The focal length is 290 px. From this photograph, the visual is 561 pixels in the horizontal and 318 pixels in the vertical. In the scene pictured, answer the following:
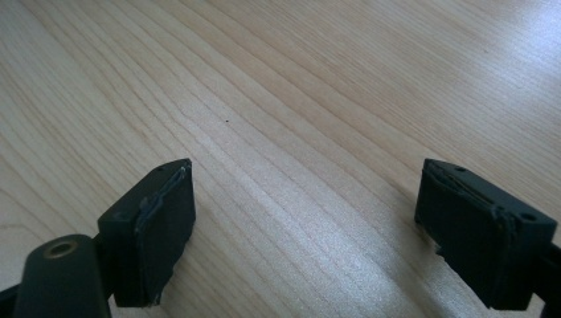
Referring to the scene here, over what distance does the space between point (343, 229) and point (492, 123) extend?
8.2 centimetres

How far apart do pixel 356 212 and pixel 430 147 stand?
1.69 inches

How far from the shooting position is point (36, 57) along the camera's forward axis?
0.142m

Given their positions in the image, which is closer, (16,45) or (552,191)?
(552,191)

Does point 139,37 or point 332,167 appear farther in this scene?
point 139,37

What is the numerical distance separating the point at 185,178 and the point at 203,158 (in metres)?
0.033

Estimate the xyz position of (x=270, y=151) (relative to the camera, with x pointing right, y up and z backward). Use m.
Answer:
(-0.004, 0.003, -0.116)

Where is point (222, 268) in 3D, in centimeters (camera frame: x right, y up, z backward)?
(-1.9, -3.6, -9.5)

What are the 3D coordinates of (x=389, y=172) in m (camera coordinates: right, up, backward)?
(0.042, -0.006, -0.111)

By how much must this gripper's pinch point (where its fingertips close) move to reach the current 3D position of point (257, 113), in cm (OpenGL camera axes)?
(-1.9, 2.6, -1.2)

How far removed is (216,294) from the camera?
3.58 inches

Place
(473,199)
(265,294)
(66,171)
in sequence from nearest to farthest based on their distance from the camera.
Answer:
(473,199), (265,294), (66,171)

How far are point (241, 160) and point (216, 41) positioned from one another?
0.071 meters

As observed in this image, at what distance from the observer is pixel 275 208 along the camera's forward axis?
10.4 cm

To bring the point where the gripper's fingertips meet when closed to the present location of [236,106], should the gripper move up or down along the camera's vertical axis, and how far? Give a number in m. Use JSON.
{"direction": "up", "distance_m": 0.029}

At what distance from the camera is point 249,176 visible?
0.110 m

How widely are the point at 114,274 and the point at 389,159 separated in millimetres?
98

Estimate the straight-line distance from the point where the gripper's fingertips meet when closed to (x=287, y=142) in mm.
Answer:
15

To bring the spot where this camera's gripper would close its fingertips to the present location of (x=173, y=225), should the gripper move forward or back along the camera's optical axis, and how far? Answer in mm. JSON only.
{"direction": "back", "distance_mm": 37}

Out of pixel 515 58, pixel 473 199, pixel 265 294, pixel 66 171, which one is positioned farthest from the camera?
pixel 515 58

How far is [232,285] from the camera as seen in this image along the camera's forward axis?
92mm

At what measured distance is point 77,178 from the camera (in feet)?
0.363

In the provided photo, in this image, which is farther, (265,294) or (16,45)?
(16,45)

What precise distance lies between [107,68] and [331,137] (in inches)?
4.42

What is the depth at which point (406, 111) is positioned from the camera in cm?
12.5

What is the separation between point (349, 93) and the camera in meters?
0.130

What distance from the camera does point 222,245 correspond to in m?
0.098
